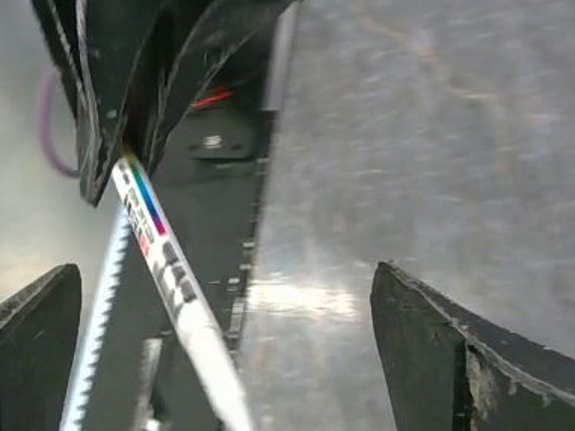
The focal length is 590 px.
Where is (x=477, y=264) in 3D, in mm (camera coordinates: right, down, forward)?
(132, 34, 424)

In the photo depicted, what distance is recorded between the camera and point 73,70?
0.184 m

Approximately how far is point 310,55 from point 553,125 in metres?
0.209

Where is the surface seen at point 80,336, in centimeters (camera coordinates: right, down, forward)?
(-4.6, 2.7, 12.7)

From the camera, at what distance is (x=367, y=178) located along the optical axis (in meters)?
0.471

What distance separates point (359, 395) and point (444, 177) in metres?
0.173

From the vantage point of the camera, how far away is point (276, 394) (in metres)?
0.423

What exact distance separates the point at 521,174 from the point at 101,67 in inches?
14.21

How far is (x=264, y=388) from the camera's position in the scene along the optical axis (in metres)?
0.426

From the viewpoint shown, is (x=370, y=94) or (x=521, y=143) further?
(x=370, y=94)

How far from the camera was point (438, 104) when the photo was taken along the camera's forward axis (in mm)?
481

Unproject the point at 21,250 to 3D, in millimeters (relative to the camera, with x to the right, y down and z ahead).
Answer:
(-246, 33, 526)

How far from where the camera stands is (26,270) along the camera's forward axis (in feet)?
1.691

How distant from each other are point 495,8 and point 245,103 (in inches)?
8.78

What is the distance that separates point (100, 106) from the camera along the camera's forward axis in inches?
6.62

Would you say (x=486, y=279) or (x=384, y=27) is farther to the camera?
(x=384, y=27)

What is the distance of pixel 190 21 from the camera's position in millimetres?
149

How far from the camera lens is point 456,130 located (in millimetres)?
468

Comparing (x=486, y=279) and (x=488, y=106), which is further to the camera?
(x=488, y=106)

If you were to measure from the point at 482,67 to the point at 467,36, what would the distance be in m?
0.033

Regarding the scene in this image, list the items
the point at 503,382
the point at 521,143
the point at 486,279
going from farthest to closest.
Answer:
the point at 521,143 > the point at 486,279 > the point at 503,382

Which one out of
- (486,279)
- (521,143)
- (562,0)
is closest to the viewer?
(486,279)

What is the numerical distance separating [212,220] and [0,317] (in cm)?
38.5
